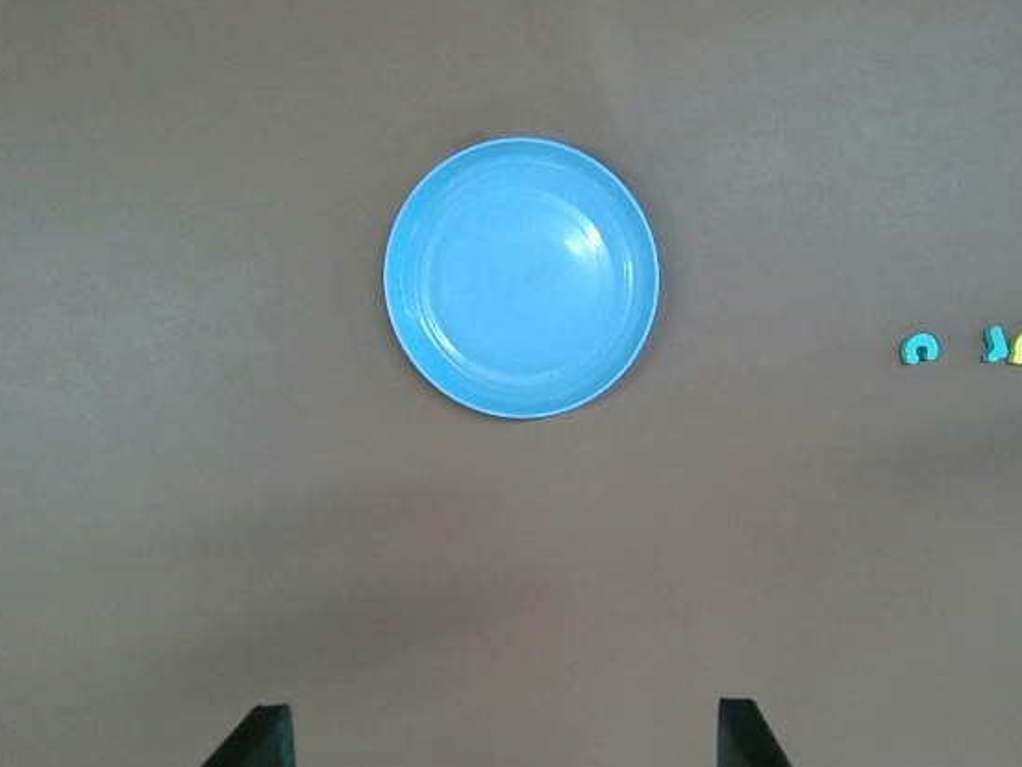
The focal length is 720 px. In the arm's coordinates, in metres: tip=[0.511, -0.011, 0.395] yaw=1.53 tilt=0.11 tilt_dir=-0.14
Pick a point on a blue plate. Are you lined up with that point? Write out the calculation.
Blue plate: at (523, 276)
Where the gripper would land: (547, 427)
Offset right in the image ≈ -0.016 m
Offset up in the image ≈ 0.115 m
Image right, in the arm's axes = (cos(yaw), sin(yaw)) = (cos(1.53), sin(1.53)) = (0.041, 0.999)
Image up, in the arm's axes = (-sin(yaw), cos(yaw)) = (-0.999, 0.041)
Move = offset right × image right + offset up × image up = -0.016 × (0.041, 0.999) + 0.115 × (-0.999, 0.041) = (-0.116, -0.011) m
New position = tip + move = (0.511, -0.011) + (-0.116, -0.011) = (0.395, -0.022) m
Distance to move = √((-0.116)² + (-0.011)²) = 0.117 m
Lined up (within 0.02 m)? 0.117 ≥ 0.02, so no
